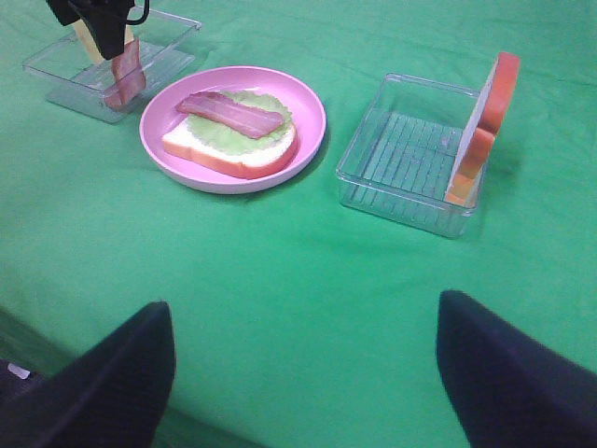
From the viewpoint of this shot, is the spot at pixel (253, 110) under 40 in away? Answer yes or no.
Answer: Yes.
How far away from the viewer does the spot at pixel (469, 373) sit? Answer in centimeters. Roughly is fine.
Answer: It's about 10 cm away.
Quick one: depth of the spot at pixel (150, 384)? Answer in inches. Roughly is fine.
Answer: I'd estimate 4 in.
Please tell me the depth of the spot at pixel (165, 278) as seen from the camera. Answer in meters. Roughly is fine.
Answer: The depth is 0.42 m.
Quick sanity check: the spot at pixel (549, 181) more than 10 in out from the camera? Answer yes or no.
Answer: Yes.
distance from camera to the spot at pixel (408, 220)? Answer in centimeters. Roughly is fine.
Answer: Approximately 45 cm.
